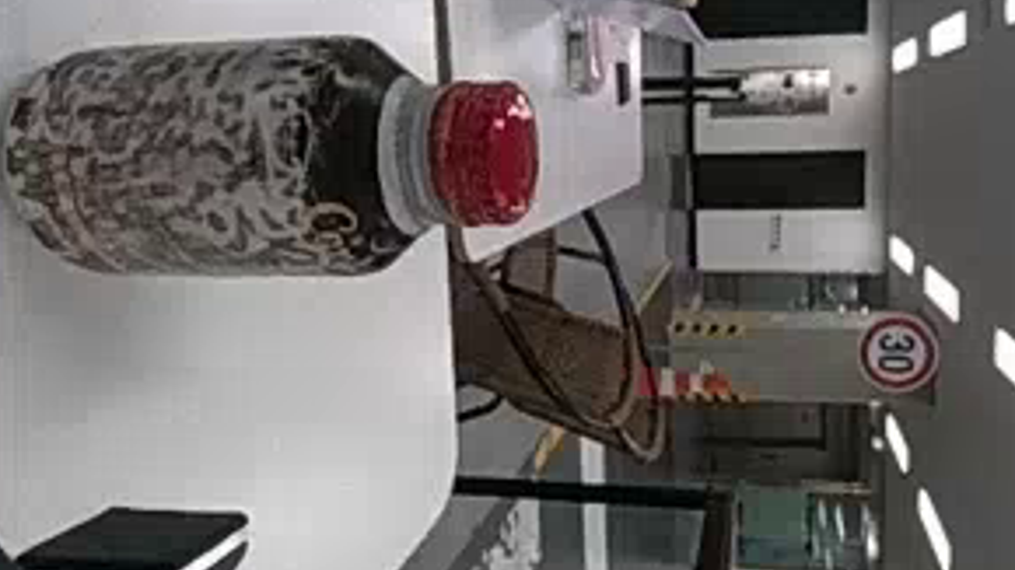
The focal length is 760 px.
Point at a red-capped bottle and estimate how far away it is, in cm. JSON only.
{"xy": [225, 159], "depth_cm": 18.2}
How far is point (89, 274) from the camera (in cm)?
22.5
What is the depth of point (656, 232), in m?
7.095
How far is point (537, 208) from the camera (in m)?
1.029
